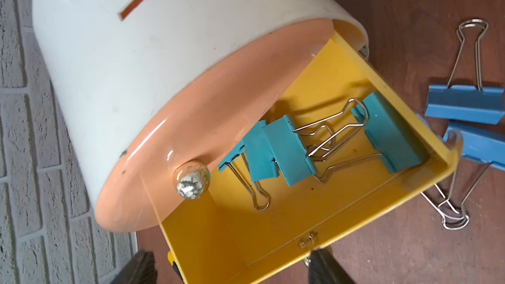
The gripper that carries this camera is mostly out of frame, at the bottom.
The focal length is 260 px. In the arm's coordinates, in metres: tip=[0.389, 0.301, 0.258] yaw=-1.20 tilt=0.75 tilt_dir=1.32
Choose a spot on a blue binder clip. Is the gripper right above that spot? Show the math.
Blue binder clip: at (467, 103)
Where the gripper would land: (344, 178)
Error right in the picture ≈ 0.078 m
Error up in the picture ≈ 0.057 m
Picture right, in the arm's axes = (cos(yaw), sin(yaw)) = (cos(-1.20), sin(-1.20)) = (0.362, -0.932)
Picture up, in the arm's axes = (-sin(yaw), cos(yaw)) = (0.932, 0.362)
Move = error right × picture right + error up × picture up = 0.078 × (0.362, -0.932) + 0.057 × (0.932, 0.362) = (0.081, -0.052) m
New position = tip + move = (0.389, 0.301) + (0.081, -0.052) = (0.470, 0.249) m
Length of the move = √(0.081² + (-0.052)²) = 0.096 m
Lined up (within 0.02 m)? 0.096 ≥ 0.02, so no
